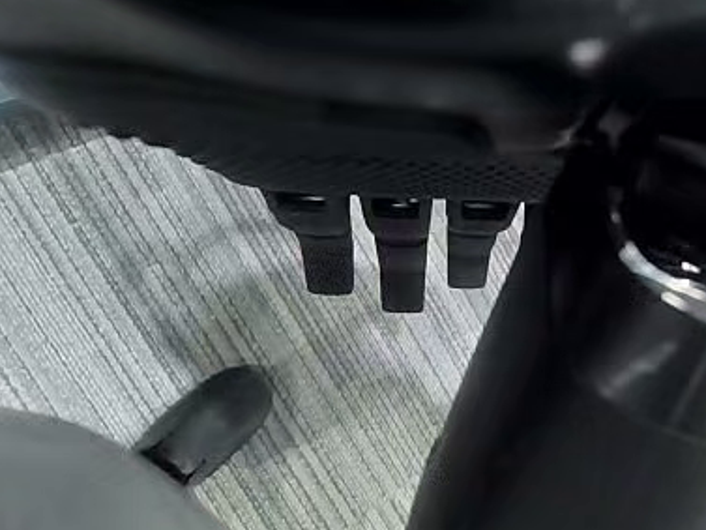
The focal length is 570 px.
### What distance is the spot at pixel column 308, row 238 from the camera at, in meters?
Approx. 0.151 meters.

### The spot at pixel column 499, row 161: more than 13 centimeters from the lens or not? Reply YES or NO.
NO.

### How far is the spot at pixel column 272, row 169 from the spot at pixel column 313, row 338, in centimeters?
Approx. 54.2 centimeters.

